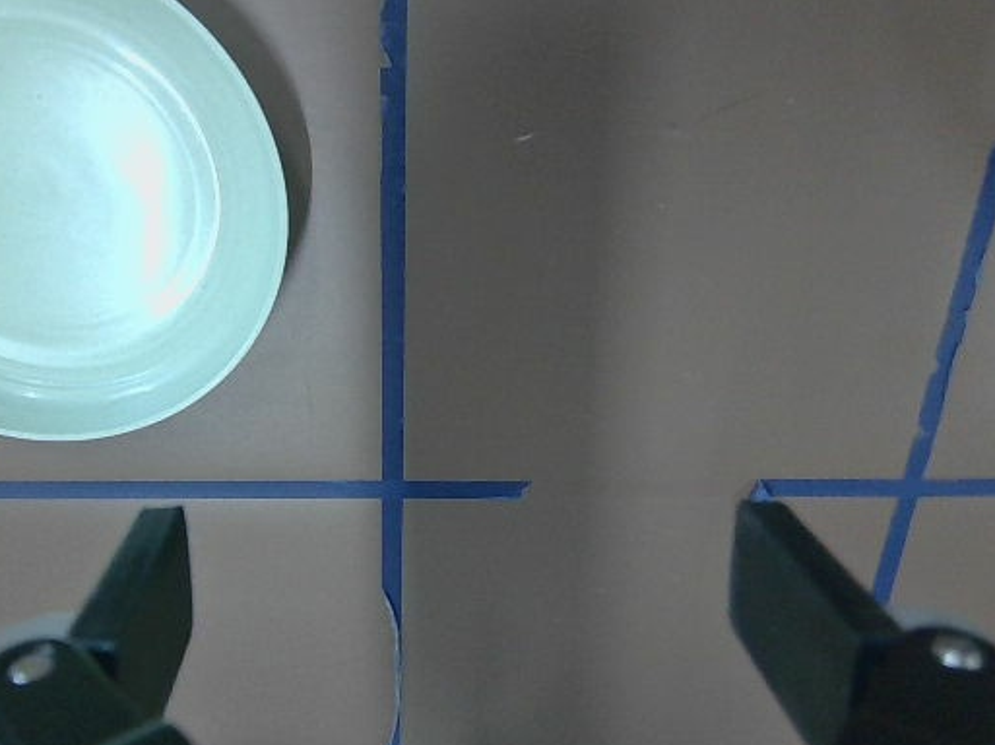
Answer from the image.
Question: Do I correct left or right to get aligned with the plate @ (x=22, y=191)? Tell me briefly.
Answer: Hmm, left.

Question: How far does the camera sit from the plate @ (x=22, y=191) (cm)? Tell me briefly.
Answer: 35.5 centimetres from the camera.

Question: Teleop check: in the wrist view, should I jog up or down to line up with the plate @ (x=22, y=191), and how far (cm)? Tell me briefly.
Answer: Around 4.2 centimetres up, I think.

